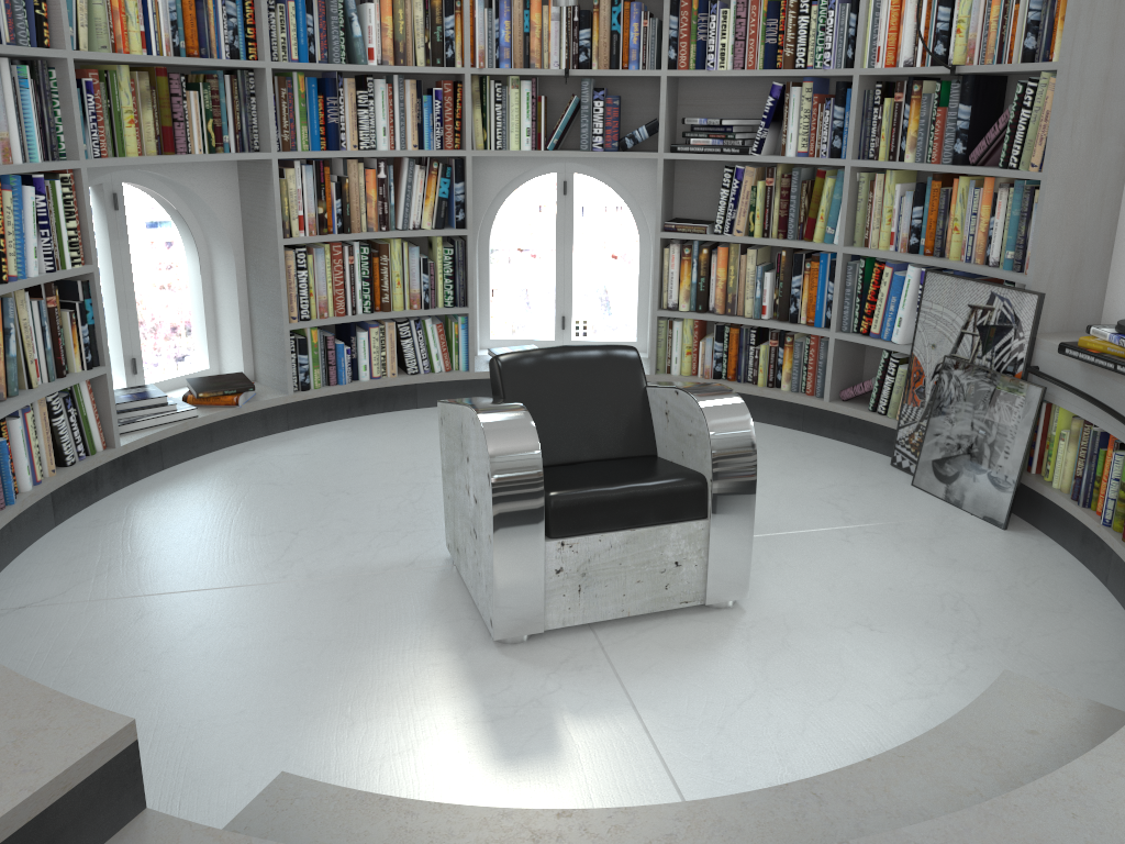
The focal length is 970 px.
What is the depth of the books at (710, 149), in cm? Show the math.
Endpoints: (670, 148), (749, 150)
Real span: about 39.1 cm
Span in pixels = sqrt((749 - 670)^2 + (150 - 148)^2) = 79 px
Distance = focal length * real span / span in pixels = 970 * 39.1 / 79 = 480.1 cm
